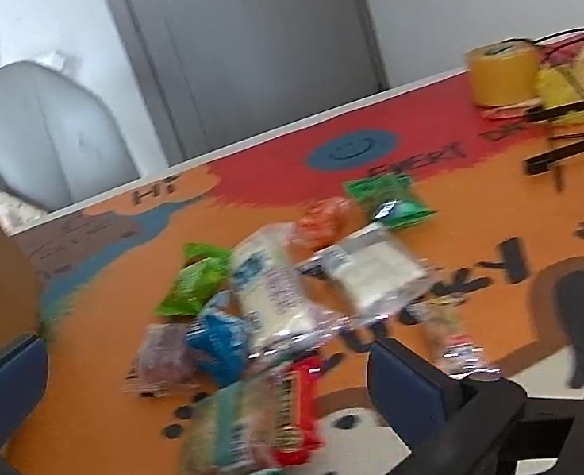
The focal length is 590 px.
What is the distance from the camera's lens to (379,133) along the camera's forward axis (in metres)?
0.61

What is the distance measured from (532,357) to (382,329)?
0.10m

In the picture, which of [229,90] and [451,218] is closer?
[451,218]

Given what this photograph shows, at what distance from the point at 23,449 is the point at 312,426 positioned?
0.19 m

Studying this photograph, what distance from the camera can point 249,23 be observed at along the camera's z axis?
199.9 cm

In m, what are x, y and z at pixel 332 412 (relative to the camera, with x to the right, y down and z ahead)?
(0.023, 0.093, 0.306)

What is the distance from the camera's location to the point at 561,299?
0.33 m

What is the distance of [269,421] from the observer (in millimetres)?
275

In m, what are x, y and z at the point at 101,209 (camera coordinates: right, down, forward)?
(-0.214, -0.031, 0.647)

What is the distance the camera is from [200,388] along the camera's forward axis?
346 millimetres

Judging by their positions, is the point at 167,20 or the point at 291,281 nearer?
the point at 291,281

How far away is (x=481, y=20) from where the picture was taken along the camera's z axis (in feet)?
4.31

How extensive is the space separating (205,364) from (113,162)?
813 millimetres

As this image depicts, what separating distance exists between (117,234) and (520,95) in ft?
1.43

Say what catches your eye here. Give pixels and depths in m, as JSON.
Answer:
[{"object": "red packet", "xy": [298, 413], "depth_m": 0.287}, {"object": "green-edged packet", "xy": [235, 441], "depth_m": 0.260}]

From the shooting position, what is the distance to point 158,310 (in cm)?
42.1

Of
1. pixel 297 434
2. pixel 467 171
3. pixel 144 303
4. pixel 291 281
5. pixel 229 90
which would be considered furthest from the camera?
pixel 229 90

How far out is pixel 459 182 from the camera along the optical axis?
480 mm
